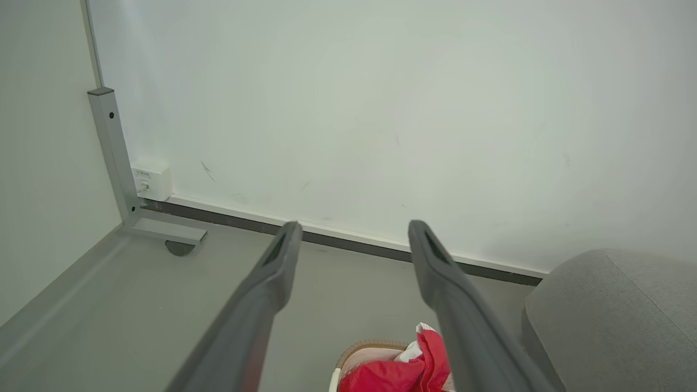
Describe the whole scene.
Two grey gripper fingers point towards a plain white wall above a grey floor. A light-rimmed container with red and white fabric sits at the bottom, and a rounded grey upholstered piece is on the right. On the left, a white panel with a grey metal frame and foot stands near a small white box on the wall.
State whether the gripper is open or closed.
The gripper is open.
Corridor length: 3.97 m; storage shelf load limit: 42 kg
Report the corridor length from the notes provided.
The corridor length is given as 3.97 m.
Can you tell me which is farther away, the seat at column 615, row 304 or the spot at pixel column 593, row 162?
spot at pixel column 593, row 162
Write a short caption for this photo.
A gripper reaches over a grey floor towards a container holding red and white fabric.
